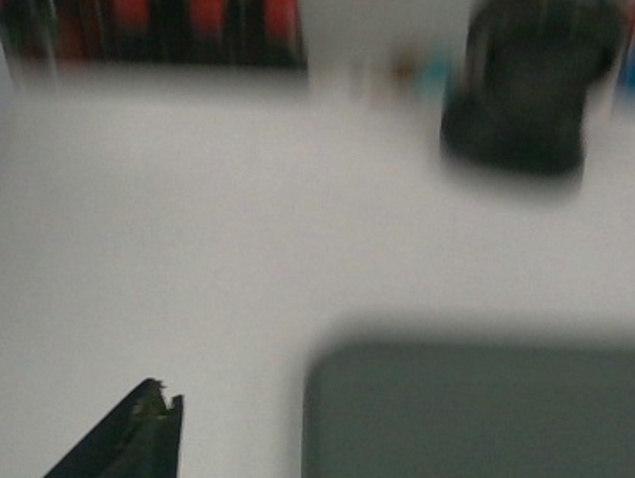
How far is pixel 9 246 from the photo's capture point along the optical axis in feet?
1.257

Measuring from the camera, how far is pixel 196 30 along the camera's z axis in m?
0.666

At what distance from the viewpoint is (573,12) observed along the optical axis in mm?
379

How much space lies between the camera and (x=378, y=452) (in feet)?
1.024

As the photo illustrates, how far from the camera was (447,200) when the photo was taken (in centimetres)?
43.9

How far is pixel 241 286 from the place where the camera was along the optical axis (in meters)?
0.378

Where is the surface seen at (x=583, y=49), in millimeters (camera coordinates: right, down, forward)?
(151, -108, 392)

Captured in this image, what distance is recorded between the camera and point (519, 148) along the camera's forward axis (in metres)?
0.430

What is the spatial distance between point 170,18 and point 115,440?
0.641 metres

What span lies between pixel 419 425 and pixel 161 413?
0.796ft

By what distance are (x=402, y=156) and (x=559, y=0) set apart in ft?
0.451

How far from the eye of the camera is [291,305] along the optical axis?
371 millimetres

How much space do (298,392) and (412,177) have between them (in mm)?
176

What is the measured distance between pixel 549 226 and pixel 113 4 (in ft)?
1.487

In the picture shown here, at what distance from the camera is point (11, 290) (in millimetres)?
364

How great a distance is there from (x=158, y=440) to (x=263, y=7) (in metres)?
0.650

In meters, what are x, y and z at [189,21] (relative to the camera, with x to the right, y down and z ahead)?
(-0.120, -0.206, 0.670)

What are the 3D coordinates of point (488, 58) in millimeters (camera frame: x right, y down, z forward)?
(100, -105, 403)
